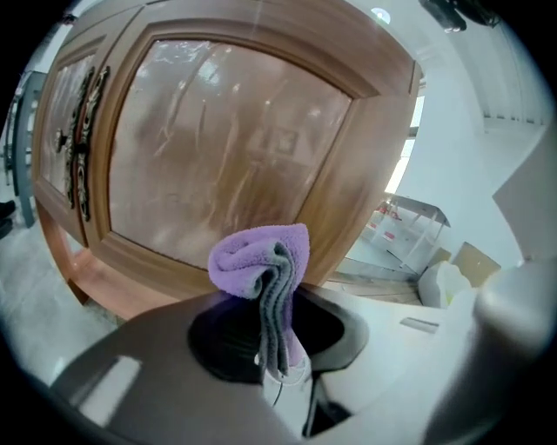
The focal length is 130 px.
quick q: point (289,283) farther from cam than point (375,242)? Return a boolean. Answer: False
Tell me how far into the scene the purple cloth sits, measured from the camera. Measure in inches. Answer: 3.1 inches
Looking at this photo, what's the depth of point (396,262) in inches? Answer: 47.2 inches
